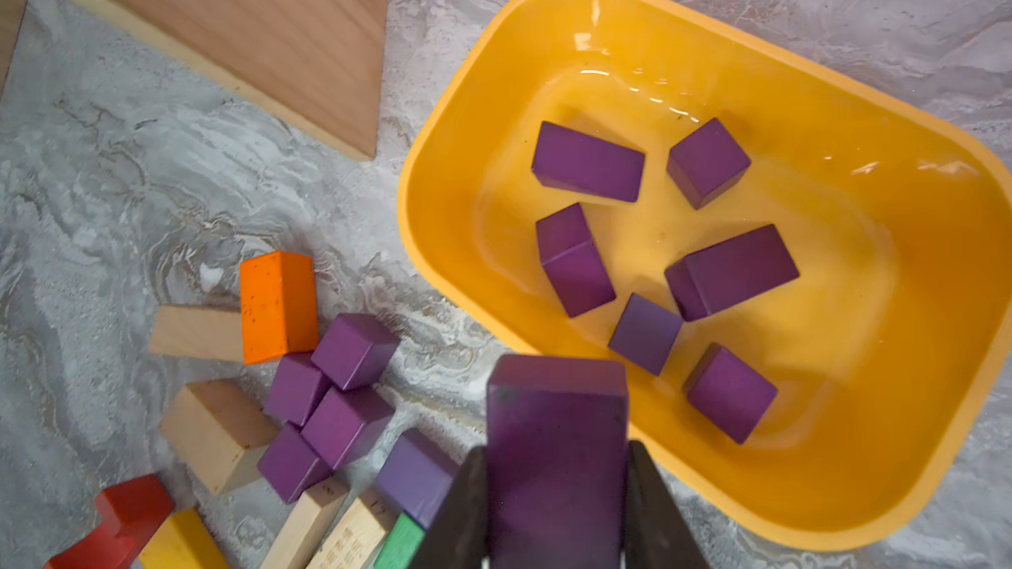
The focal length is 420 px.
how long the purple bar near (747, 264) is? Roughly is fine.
0.06 meters

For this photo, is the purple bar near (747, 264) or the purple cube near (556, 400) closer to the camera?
the purple cube

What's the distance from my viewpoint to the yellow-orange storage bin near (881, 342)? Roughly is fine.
0.20 meters

